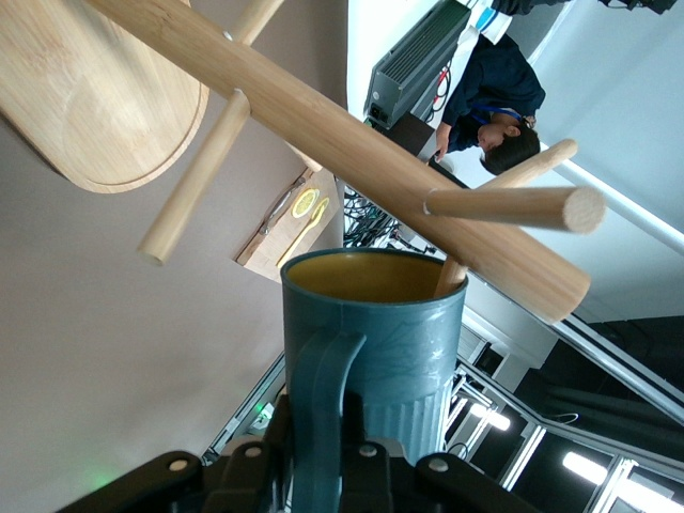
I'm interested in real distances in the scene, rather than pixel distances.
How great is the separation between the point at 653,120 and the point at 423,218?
2.953 metres

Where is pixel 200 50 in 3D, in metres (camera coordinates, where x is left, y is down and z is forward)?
(0.061, -0.089, 0.174)

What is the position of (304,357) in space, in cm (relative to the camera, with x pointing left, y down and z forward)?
(1.3, 3.0, 13.1)

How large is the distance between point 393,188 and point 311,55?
15.12 inches

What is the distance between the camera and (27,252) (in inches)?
12.02

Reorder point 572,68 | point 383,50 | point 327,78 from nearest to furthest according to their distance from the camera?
1. point 327,78
2. point 383,50
3. point 572,68

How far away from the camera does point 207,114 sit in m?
0.384

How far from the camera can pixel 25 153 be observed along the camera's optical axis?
10.06 inches

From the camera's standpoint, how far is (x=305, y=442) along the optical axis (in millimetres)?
131

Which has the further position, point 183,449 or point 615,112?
point 615,112

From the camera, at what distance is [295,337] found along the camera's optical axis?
149mm

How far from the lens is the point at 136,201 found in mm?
374

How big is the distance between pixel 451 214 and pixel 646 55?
2.733m

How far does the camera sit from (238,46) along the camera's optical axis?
17.5 centimetres

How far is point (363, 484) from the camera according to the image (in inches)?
3.77

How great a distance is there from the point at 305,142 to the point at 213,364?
3.071 ft

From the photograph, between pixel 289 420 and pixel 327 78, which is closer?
pixel 289 420

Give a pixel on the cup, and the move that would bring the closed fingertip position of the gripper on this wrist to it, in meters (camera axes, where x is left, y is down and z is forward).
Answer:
(373, 331), offset (-0.019, -0.039, -0.030)
